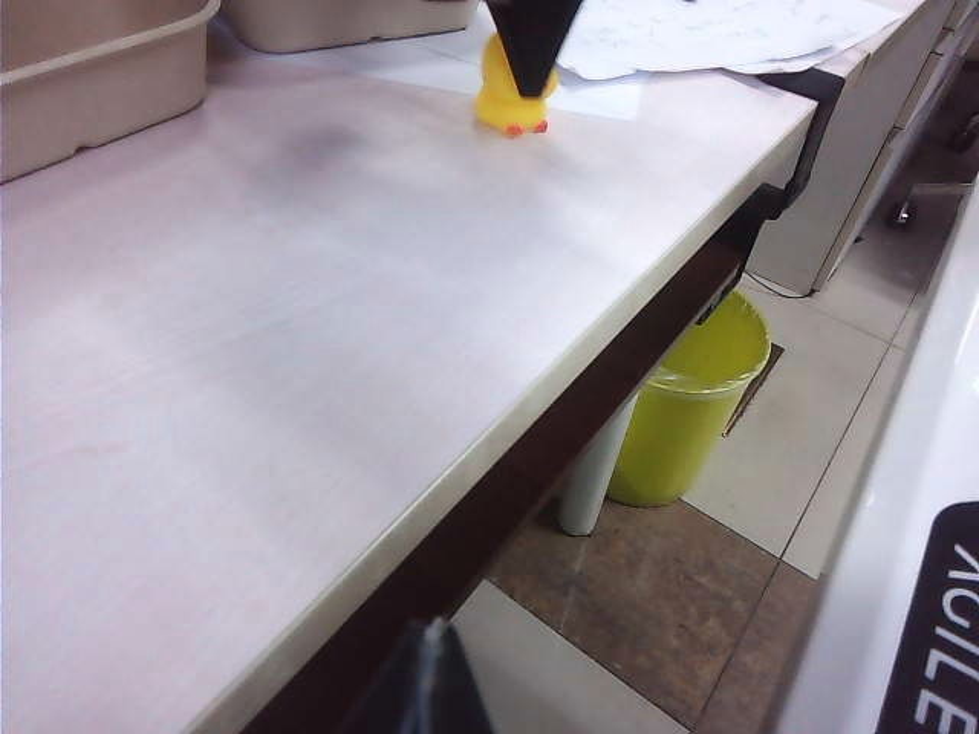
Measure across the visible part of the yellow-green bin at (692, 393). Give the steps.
True size ≈ 34.4 cm
Opposite edges: (626, 503), (748, 302)
Size in pixels = √((748 − 626)² + (503 − 302)²) = 235 px
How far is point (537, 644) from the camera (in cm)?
90.8
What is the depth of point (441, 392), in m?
0.236
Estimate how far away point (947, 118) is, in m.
2.060
